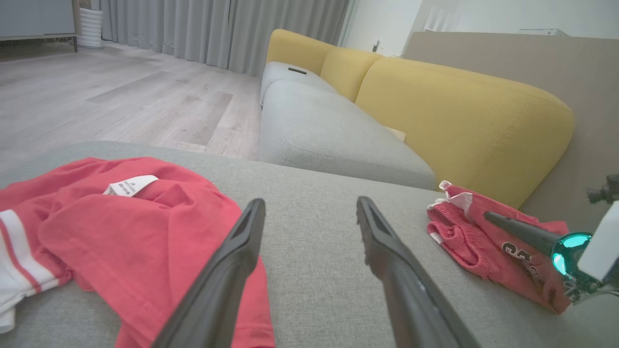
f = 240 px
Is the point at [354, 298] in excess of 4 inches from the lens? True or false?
true
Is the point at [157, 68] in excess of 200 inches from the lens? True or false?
false
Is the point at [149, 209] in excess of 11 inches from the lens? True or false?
false
